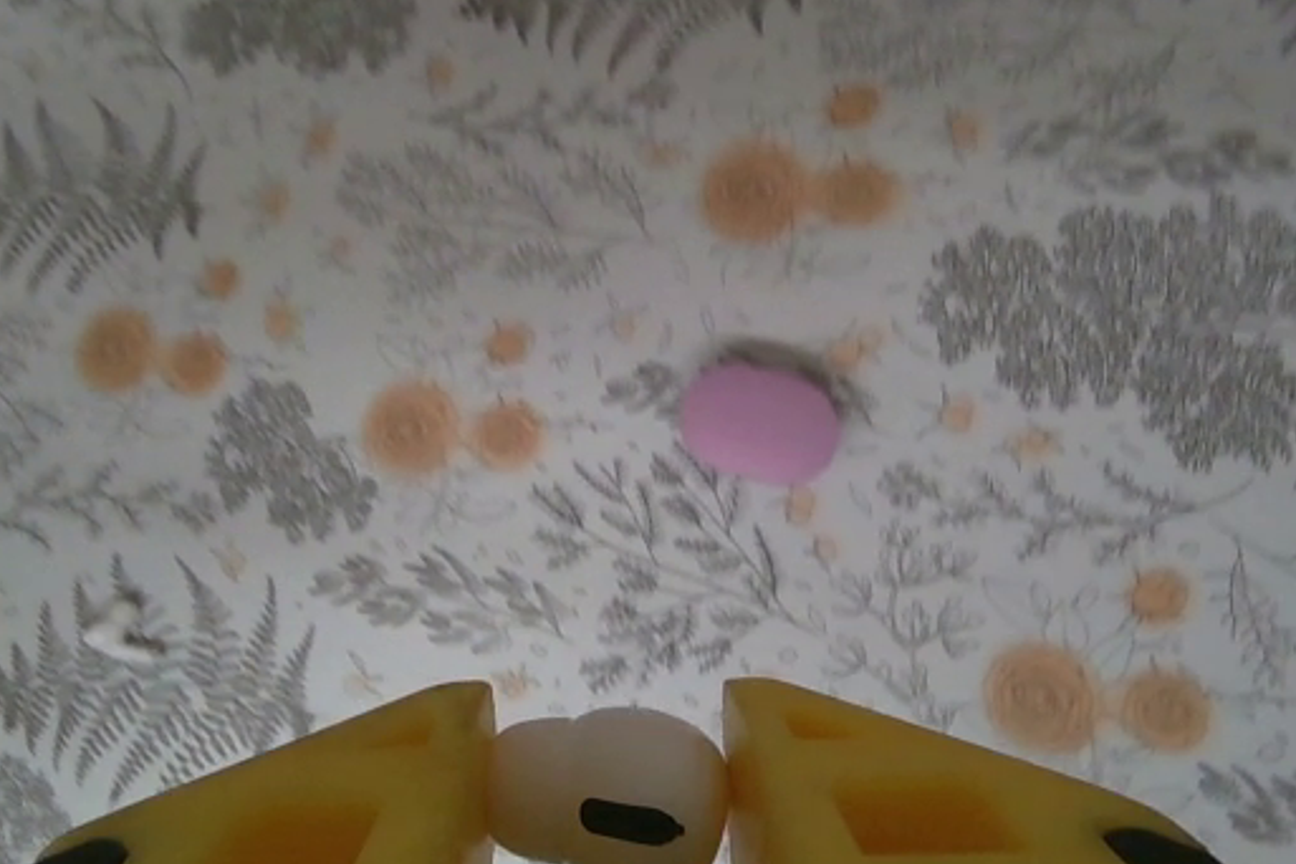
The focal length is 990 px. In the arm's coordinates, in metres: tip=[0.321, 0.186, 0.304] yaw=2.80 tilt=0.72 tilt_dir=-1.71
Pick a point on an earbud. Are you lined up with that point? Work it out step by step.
Earbud: pixel (615, 794)
Going straight down, the gripper lands at: (608, 726)
Gap right in the image ≈ 0.001 m
Gap up in the image ≈ -0.006 m
Image right, in the arm's axes = (cos(yaw), sin(yaw)) = (cos(2.80), sin(2.80)) = (-0.942, 0.335)
Image up, in the arm's axes = (-sin(yaw), cos(yaw)) = (-0.335, -0.942)
Move = gap right × image right + gap up × image up = 0.001 × (-0.942, 0.335) + (-0.006) × (-0.335, -0.942) = (0.001, 0.006) m
New position = tip + move = (0.321, 0.186) + (0.001, 0.006) = (0.322, 0.192) m
Length of the move = √(0.001² + 0.006²) = 0.006 m
Lined up (within 0.02 m)? 0.006 < 0.02, so yes
